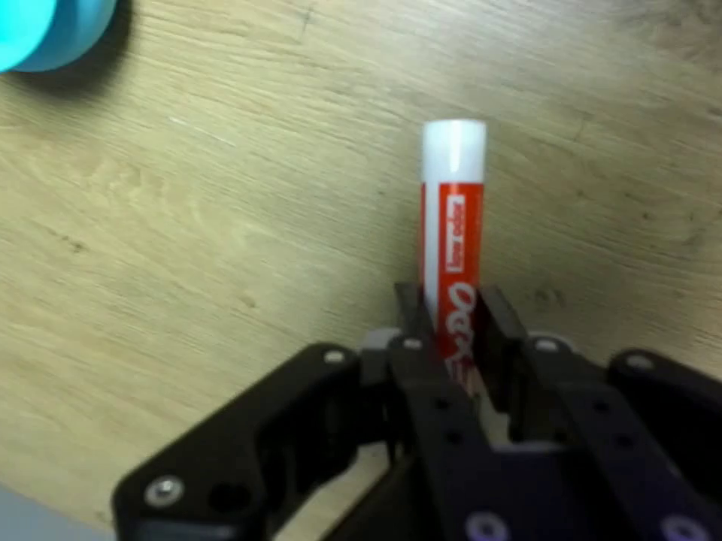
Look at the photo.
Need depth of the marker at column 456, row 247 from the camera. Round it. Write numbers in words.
Six inches

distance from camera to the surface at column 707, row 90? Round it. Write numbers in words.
Eleven inches

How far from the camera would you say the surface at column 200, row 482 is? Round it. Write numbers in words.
Three inches

